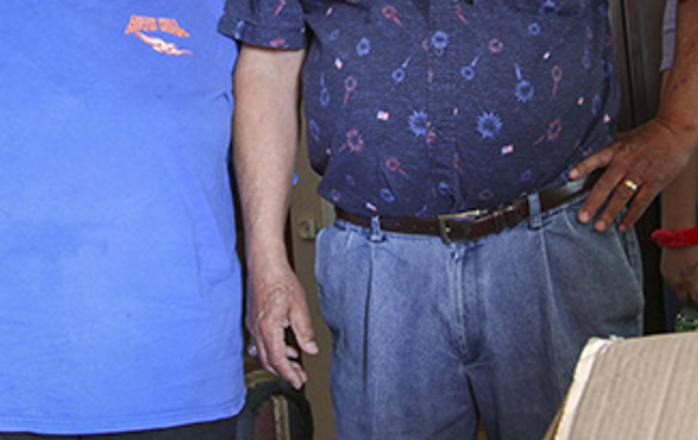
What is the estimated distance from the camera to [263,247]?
1712mm

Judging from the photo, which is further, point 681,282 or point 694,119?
point 681,282

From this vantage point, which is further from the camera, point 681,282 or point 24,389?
point 681,282

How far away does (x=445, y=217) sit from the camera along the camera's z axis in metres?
1.59

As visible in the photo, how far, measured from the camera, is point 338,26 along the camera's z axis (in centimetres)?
162

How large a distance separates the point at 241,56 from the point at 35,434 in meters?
0.51

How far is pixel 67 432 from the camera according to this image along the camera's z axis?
1598mm

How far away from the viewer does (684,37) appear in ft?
5.56

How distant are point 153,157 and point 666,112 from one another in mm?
607

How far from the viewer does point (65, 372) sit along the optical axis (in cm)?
159

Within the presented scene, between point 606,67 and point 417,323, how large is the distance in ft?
1.25

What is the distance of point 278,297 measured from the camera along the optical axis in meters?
1.67

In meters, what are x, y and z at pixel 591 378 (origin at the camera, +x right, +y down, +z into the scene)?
(0.12, 0.08, 0.74)

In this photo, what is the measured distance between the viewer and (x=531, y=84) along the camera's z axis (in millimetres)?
1574

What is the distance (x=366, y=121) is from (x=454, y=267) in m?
0.19

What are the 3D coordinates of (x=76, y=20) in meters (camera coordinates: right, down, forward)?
(-0.32, -0.24, 1.65)

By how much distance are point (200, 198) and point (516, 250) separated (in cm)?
37

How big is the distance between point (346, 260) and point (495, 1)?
0.35 m

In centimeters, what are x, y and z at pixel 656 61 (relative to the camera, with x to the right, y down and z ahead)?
(88, -46, 403)

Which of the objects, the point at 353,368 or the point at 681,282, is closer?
the point at 353,368

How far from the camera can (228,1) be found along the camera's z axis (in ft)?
5.66
